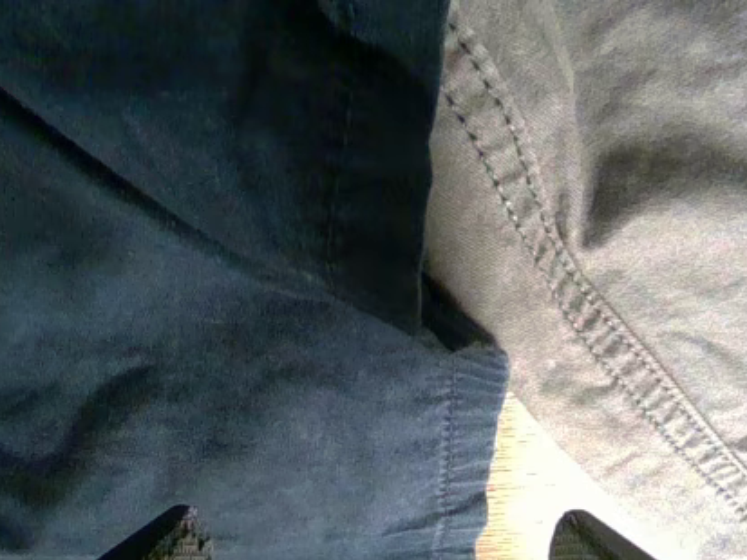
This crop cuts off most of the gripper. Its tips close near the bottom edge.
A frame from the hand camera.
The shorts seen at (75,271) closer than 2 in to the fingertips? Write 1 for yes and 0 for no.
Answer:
0
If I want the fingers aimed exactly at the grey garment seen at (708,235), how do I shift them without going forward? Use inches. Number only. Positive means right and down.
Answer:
(2.5, -1.6)
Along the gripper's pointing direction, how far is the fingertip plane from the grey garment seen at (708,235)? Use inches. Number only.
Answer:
1.4
